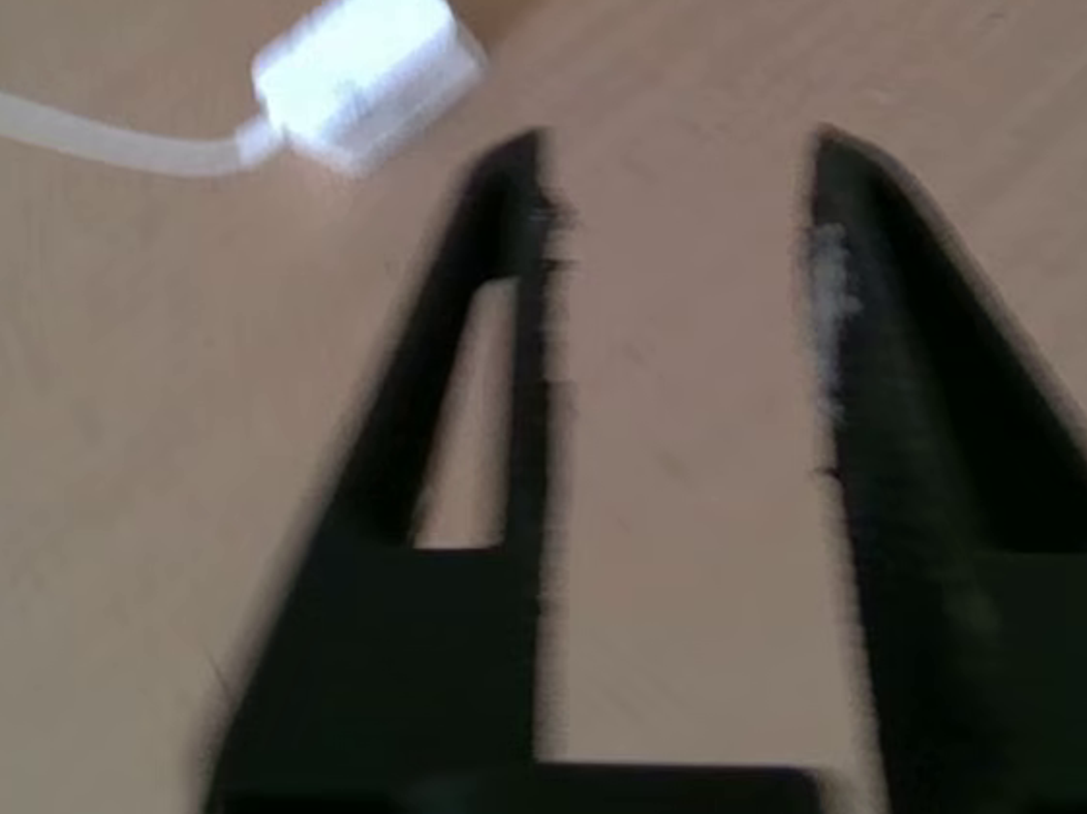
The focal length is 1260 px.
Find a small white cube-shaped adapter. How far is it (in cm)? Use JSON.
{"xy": [376, 64], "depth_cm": 36.9}
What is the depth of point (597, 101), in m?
0.429
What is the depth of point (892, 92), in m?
0.443
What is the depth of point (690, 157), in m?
0.426
